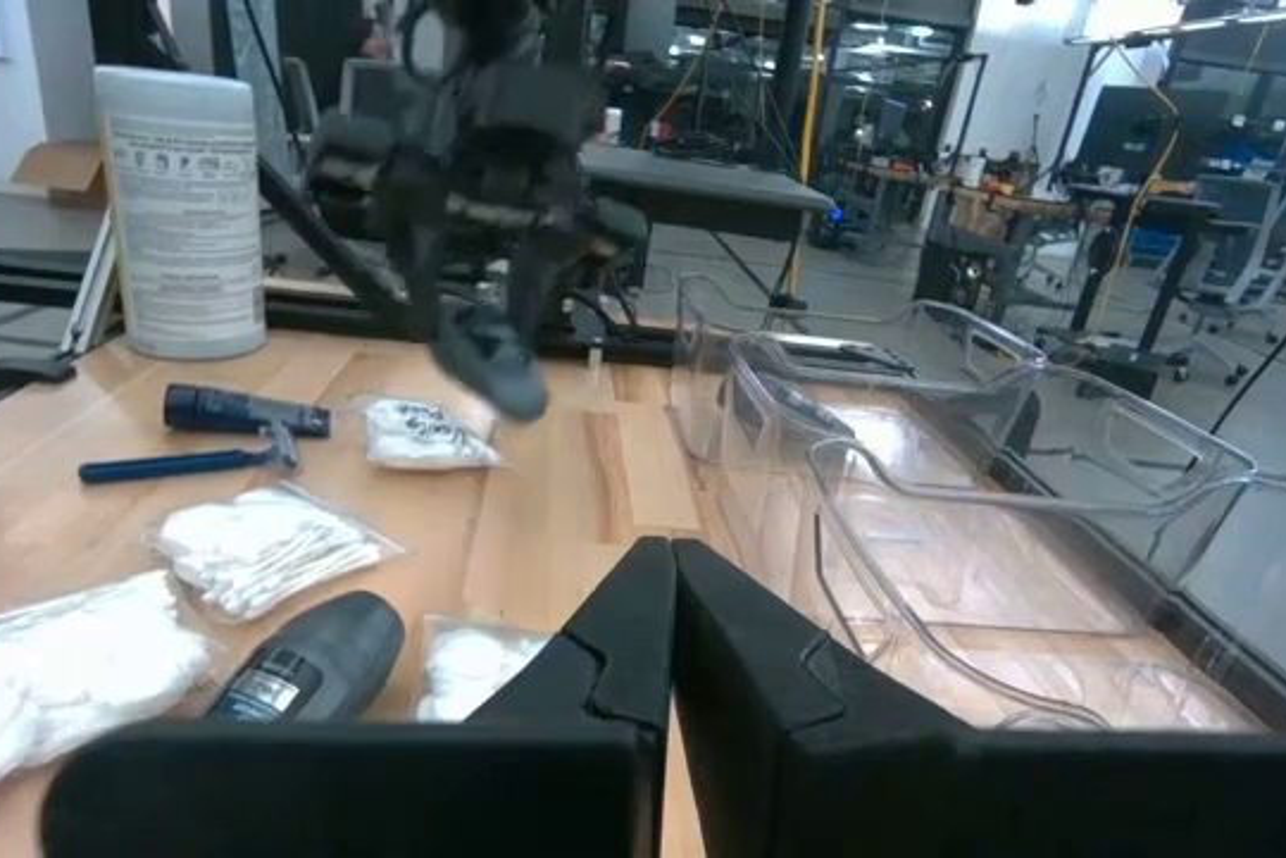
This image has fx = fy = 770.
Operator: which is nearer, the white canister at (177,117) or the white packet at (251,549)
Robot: white packet
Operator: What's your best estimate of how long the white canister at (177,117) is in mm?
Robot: 211
